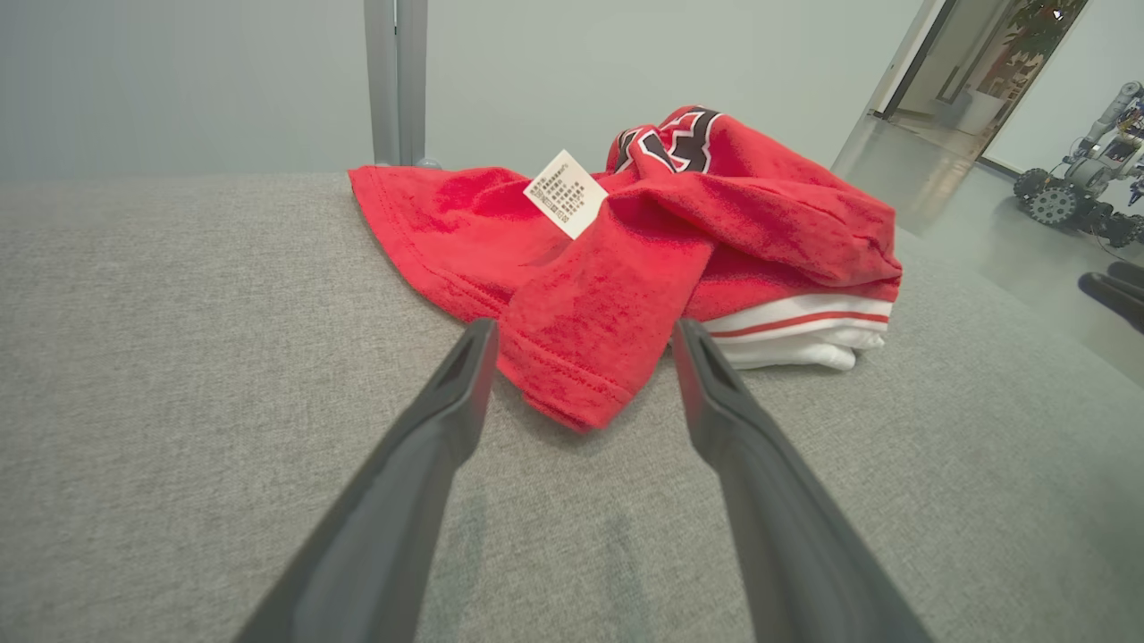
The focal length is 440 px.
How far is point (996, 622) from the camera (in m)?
0.16
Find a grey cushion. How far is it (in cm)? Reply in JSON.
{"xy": [224, 342], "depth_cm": 16.9}
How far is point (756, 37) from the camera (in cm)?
74.8
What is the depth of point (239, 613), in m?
0.11
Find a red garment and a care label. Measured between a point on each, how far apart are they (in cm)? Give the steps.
Red garment: pixel (733, 230), depth ≈ 18.3 cm
Care label: pixel (566, 193), depth ≈ 18.5 cm
Offset across the image ≈ 7.2 cm
Depth offset = 18.5 − 18.3 = 0.2 cm
Distance = √(offset across the image² + depth offset²) = √(7.2² + 0.2²) = 7.2 cm
